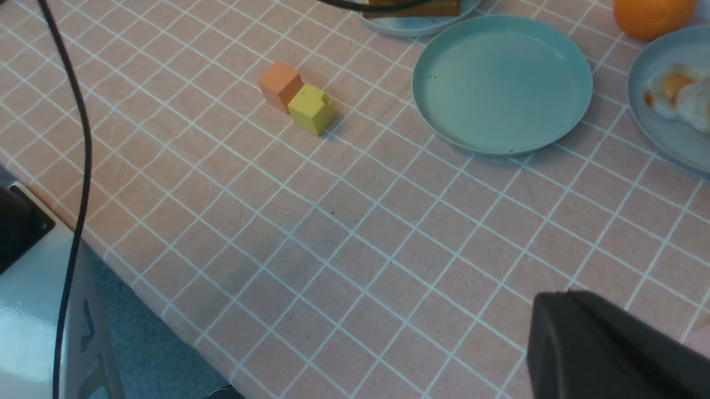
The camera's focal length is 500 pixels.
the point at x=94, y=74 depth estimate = 64.9 cm.
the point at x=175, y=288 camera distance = 50.0 cm.
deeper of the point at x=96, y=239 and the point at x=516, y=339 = The point at x=96, y=239.
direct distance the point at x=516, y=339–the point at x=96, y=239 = 43.6 cm.
